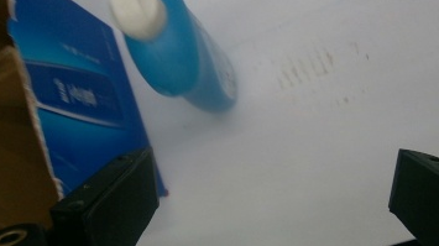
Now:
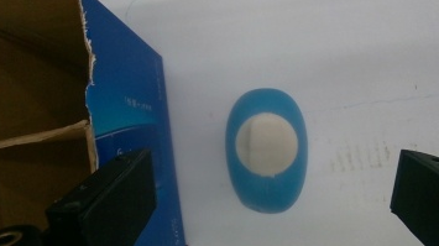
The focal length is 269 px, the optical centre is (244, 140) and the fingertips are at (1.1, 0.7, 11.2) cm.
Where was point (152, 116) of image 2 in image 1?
[102, 69]
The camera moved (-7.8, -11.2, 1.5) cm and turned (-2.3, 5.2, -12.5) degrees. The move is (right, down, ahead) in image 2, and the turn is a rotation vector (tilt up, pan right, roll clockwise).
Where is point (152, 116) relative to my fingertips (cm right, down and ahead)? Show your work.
Match in image 1: (102, 69)
Lens distortion: small
Without the rotation = (102, 69) rotated by (2.3, -5.2, 12.5) degrees = (89, 19)
Parallax in y = 19 - 116 = -97 px
Pixels from centre = 19 - 140 = -121 px
Depth = (focal length * move down - pixels from centre * move ahead) / parallax = (269 * (-11.2) - (-121) * 1.5) / (-97) = (-3012.8 - (-181.5)) / (-97) = -2831.3 / (-97) = 29.2 cm
Right of the camera = (x - centre x) * depth / focal length = (152 - 244) * 29.2 / 269 = -10.0 cm
Down from the camera = (y - centre y) * depth / focal length = (116 - 140) * 29.2 / 269 = -2.6 cm
Offset = (right, down, depth) - fingertips = (-10.0, -2.6, 29.2) - (1.1, 0.7, 11.2) = (-11.1, -3.3, 18.0) cm
Is that point where the fingertips would close? no
